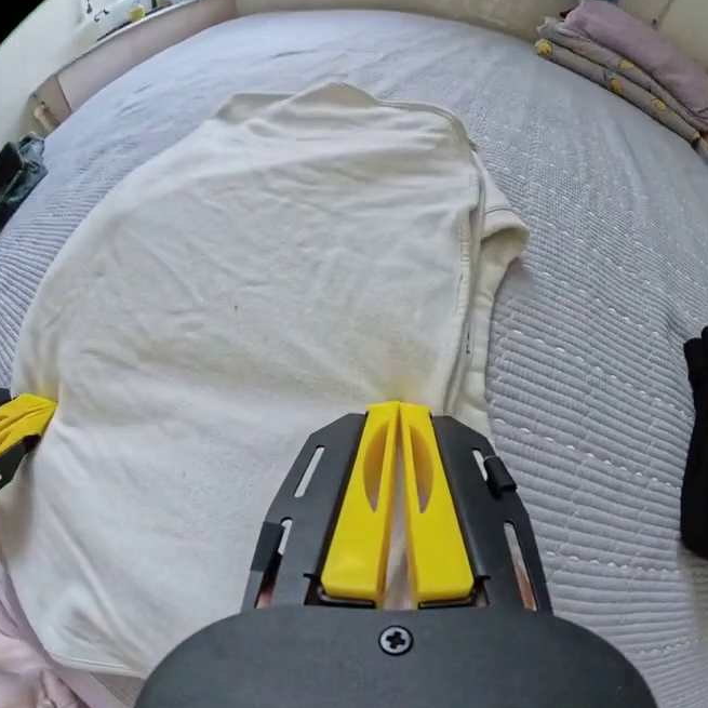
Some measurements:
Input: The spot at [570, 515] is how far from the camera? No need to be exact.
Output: 126 mm
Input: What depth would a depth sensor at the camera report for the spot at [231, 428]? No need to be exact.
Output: 157 mm
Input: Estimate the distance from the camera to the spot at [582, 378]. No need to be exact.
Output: 162 mm
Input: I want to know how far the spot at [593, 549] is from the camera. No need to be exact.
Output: 115 mm
